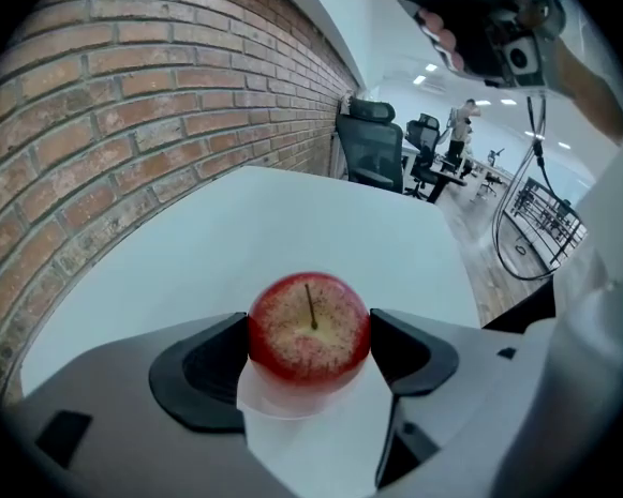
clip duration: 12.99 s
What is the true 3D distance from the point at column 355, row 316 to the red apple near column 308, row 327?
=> 23 millimeters
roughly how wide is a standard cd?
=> about 12 cm across
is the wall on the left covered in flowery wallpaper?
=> no, it's a brick wall.
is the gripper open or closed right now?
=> closed around the fruit
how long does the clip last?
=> the clip lasts 12.99 s.
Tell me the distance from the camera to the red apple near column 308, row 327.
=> 70 millimeters
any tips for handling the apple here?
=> hold it gently but firmly so it doesn't bruise or slip.
